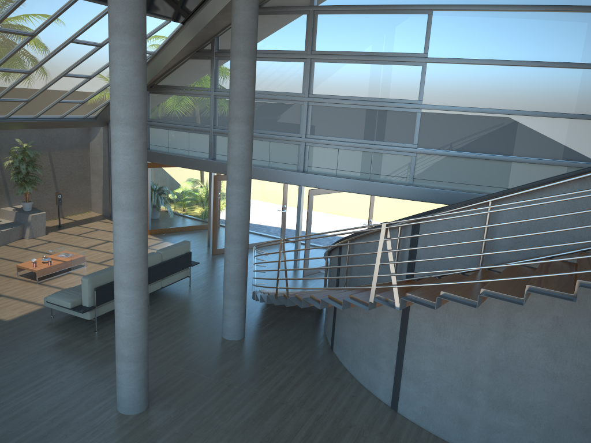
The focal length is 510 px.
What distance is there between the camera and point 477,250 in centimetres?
552

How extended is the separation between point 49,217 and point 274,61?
8178mm

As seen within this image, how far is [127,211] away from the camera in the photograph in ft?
18.5

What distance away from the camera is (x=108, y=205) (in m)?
15.5

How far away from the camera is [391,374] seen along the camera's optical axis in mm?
6649

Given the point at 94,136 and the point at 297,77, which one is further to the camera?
the point at 94,136

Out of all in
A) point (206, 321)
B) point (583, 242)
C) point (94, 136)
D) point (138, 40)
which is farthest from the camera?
point (94, 136)

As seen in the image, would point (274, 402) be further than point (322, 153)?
No

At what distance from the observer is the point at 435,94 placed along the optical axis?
10142mm

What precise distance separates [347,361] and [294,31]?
7124 millimetres

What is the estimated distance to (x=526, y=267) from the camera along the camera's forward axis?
5.00 meters

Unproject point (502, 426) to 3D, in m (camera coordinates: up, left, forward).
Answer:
(-2.26, -2.28, 5.63)

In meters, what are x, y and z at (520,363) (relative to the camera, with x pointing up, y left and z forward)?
(-1.50, -2.38, 5.42)

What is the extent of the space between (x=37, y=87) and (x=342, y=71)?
6500 mm

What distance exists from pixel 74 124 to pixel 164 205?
10.5 feet

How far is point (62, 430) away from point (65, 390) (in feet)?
2.74

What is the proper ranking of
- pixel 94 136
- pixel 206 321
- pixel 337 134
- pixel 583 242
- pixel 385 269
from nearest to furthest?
1. pixel 583 242
2. pixel 385 269
3. pixel 206 321
4. pixel 337 134
5. pixel 94 136

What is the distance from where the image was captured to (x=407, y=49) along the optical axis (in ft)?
33.4

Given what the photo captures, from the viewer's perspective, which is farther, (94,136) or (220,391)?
(94,136)

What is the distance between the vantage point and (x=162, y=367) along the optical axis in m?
7.33

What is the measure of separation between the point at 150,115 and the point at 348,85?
5790mm

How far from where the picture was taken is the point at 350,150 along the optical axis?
1102 centimetres

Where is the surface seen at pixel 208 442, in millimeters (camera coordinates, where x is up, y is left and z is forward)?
(-2513, 995, 5826)
